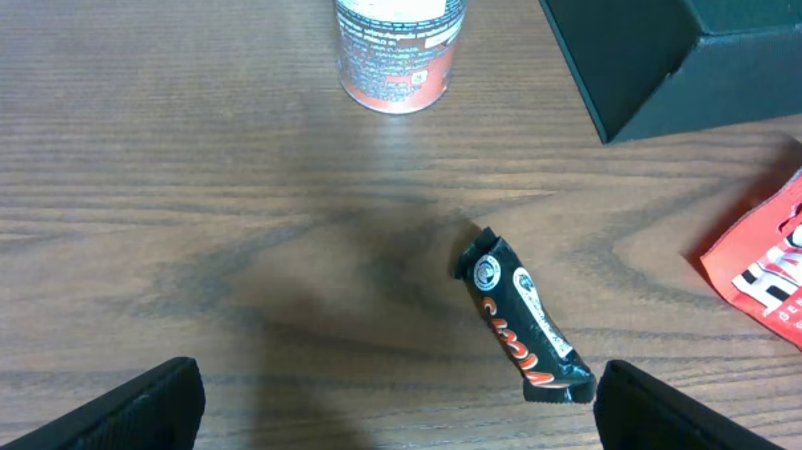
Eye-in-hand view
[INFO] jaws-to-box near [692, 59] translation: Right: 12.9 centimetres / up: 5.7 centimetres / forward: 12.8 centimetres.
